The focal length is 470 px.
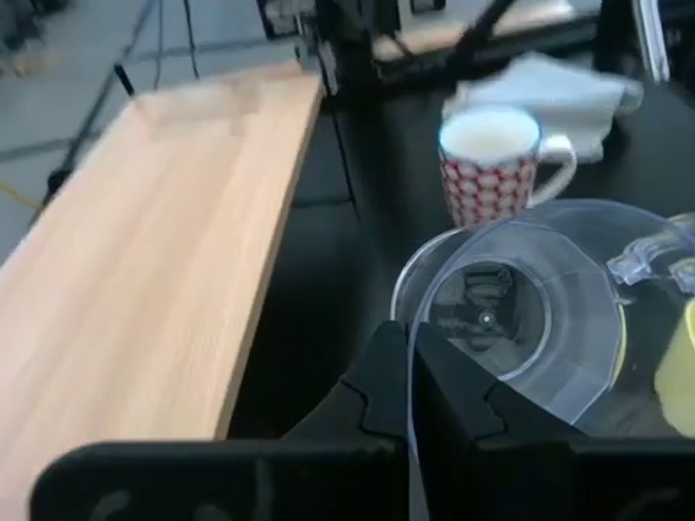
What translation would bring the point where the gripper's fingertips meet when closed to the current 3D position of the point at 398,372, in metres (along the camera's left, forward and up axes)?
(0.005, -0.031, 0.001)

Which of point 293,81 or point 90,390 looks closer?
point 90,390

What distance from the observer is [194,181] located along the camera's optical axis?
0.362m

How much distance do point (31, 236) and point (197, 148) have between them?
139mm

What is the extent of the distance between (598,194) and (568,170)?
0.296 ft

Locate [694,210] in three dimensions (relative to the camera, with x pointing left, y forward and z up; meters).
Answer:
(-0.328, 0.428, 0.047)

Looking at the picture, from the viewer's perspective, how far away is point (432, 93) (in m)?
0.655

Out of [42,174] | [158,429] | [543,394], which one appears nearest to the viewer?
[543,394]

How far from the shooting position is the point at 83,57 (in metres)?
3.403

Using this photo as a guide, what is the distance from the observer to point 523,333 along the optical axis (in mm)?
141

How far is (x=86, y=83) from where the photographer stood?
3067mm

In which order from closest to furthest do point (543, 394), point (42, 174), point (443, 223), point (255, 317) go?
point (543, 394) < point (255, 317) < point (443, 223) < point (42, 174)

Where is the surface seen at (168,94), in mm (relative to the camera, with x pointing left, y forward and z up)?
(179, 474, 166)

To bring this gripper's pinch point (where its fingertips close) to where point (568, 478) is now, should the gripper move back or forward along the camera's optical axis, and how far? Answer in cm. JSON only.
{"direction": "back", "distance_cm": 7.2}

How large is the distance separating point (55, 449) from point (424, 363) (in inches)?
9.06

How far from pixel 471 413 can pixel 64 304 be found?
1.011 feet

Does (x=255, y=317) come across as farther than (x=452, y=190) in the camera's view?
No

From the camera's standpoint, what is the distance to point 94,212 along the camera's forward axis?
1.180 ft

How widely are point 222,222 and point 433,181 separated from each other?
0.285 metres

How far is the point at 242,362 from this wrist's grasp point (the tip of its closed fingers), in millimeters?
163

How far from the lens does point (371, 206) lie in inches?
20.68

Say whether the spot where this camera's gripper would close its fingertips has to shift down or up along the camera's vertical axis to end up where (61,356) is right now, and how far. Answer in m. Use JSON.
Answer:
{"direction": "down", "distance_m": 0.035}

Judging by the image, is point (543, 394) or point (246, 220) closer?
point (543, 394)

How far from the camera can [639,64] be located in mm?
611

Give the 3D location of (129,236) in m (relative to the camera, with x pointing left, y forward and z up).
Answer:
(0.153, 0.334, 0.017)

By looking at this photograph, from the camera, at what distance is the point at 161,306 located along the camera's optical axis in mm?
283

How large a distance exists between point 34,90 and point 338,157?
3.444 m
